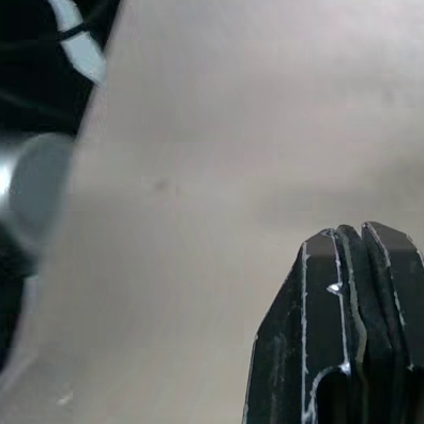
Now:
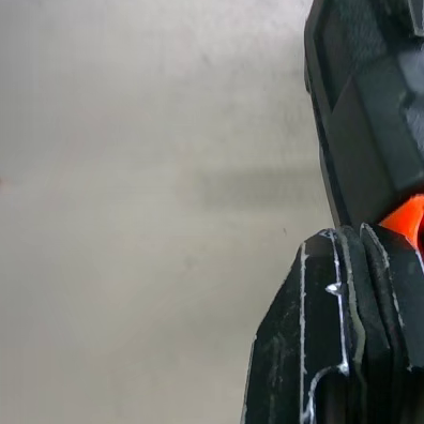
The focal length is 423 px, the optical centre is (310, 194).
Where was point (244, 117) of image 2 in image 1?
out of view
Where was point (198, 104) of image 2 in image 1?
[398, 148]
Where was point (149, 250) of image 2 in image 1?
hidden
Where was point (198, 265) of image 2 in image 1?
hidden
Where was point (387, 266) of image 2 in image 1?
on the gripper
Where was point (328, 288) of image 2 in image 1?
on the gripper
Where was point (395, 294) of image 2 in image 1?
on the gripper
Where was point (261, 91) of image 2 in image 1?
out of view
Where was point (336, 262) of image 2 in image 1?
on the gripper
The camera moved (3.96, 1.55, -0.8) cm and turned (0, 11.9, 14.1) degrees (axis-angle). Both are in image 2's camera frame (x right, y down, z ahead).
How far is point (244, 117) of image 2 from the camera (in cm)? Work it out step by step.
In image 1: out of view, so can't triangulate
Depth by eye ≈ 16.8 cm
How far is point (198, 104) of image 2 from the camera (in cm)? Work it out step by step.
In image 1: (398, 148)
Lens distortion: small
Without the rotation = (398, 148) rotated by (0, -11.9, -14.1) degrees = (296, 140)
Parallax in x = 296 − 198 = 98 px
Pixels from centre = 296 − 310 = -14 px
Depth = (focal length × move right − pixels from centre × move ahead) ÷ parallax = (423 × 3.96 − (-14) × (-0.8)) ÷ 98 = (1675.08 − 11.2) ÷ 98 = 1663.88 ÷ 98 = 17.0 cm
